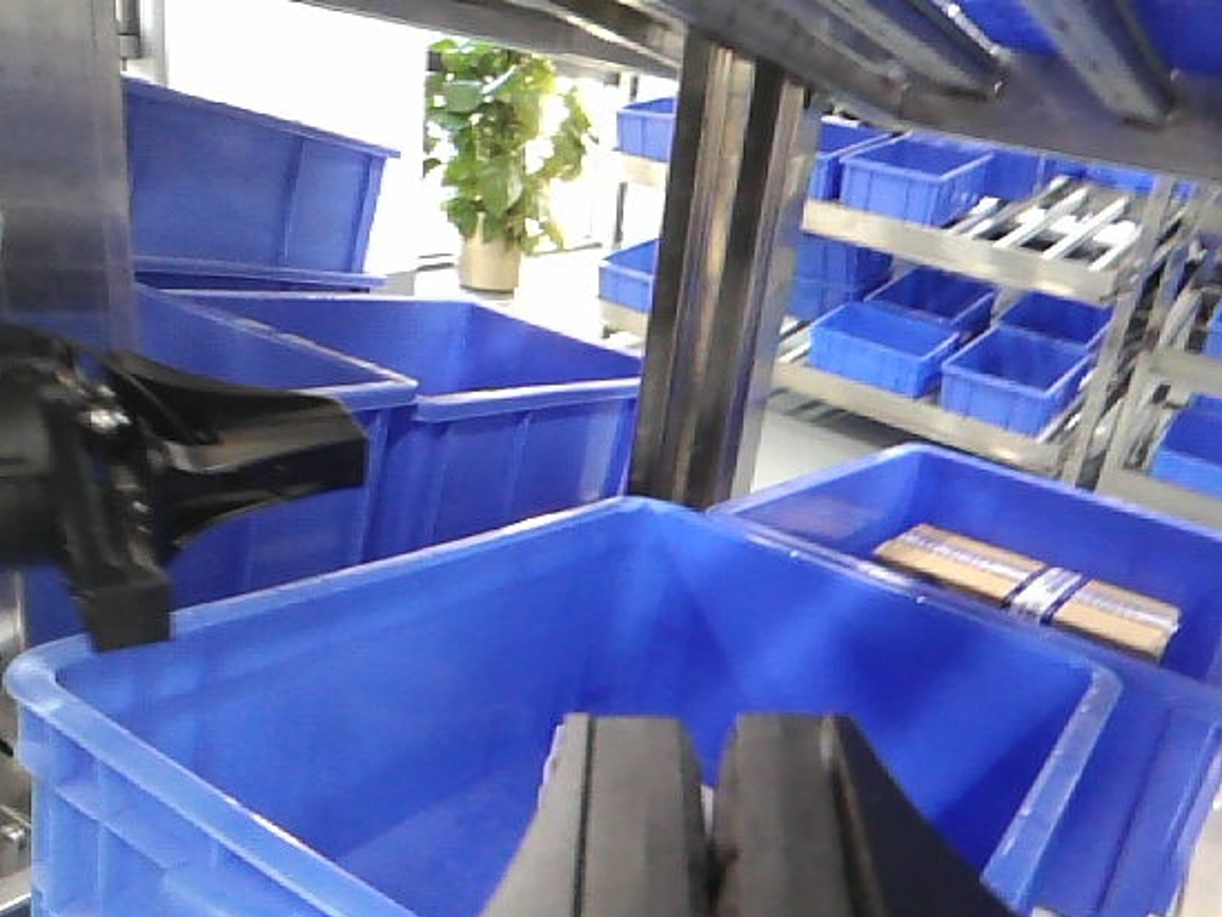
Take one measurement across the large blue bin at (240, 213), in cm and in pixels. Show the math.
Physical size ≈ 17.5 cm
Edges: (227, 277), (261, 113)
Size in the image = √((261 - 227)² + (277 - 113)²) = 167 px
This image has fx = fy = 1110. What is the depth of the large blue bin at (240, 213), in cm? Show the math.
Depth = focal length × physical size / size in the image = 1110 × 17.5 / 167 = 116.3 cm
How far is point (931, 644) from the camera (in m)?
0.66
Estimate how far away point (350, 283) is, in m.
1.34
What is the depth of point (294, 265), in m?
1.28
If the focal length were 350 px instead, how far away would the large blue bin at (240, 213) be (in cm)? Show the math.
Depth = focal length × physical size / size in the image = 350 × 17.5 / 167 = 36.7 cm
